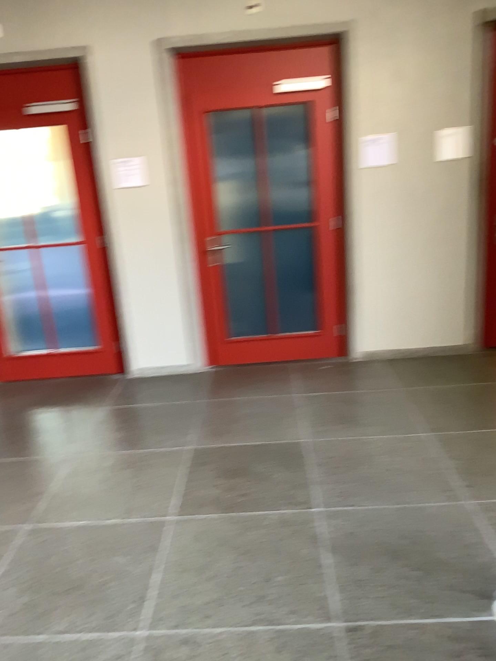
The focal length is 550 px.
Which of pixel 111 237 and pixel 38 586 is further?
pixel 111 237

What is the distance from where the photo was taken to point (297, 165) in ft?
13.6

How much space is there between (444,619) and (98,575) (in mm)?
1341

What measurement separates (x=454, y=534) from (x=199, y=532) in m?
1.11

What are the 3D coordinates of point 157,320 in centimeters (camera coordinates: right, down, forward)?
(-74, -7, 440)

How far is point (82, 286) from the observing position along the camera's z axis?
455 centimetres

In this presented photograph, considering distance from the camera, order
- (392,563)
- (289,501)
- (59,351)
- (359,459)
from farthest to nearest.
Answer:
(59,351) → (359,459) → (289,501) → (392,563)

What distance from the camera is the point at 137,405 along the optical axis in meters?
3.91

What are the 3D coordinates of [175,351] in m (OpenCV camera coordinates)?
(-0.60, 0.19, 4.49)

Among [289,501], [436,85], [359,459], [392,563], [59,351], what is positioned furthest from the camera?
[59,351]

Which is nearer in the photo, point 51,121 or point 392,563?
point 392,563

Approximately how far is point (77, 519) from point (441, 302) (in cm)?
314

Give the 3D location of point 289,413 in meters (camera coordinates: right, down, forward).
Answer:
(0.27, 0.56, 3.60)

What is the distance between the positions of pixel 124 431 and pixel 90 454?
0.32 metres

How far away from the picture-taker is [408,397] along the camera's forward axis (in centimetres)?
368

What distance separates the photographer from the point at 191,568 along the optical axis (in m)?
2.24

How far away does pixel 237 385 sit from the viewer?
4.15 metres

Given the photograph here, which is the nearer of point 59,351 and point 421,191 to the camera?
point 421,191

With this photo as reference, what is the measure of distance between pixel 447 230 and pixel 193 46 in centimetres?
230

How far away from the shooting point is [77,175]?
13.6 ft

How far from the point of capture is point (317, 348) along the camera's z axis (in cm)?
451

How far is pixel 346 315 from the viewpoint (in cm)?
439

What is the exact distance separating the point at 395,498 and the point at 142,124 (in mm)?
3067
